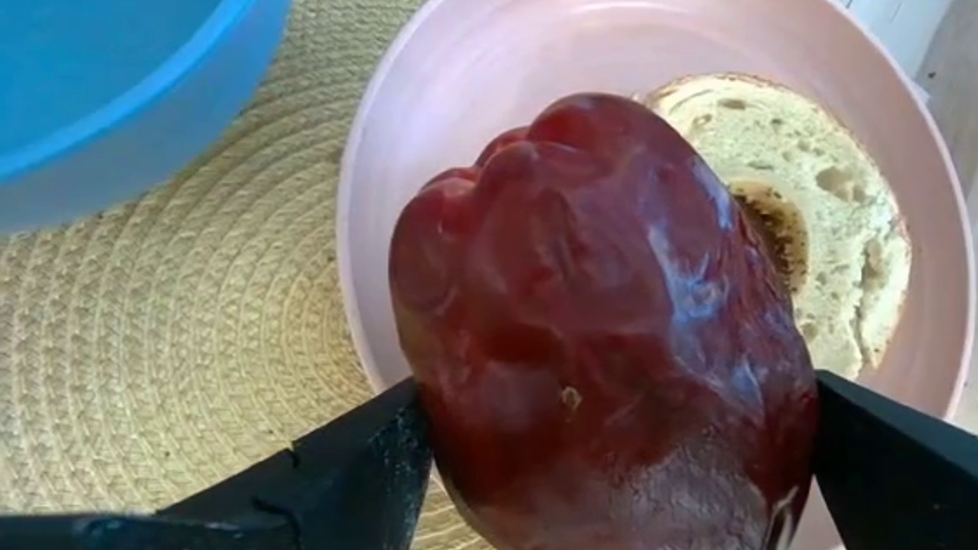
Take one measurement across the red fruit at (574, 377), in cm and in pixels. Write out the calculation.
Physical size ≈ 6.0 cm
Opposite edges: (431, 425), (789, 306)
Size in pixels = √((789 − 431)² + (425 − 306)²) = 377 px
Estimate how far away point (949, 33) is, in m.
0.246
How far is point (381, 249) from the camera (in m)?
0.138
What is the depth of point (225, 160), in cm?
15.5
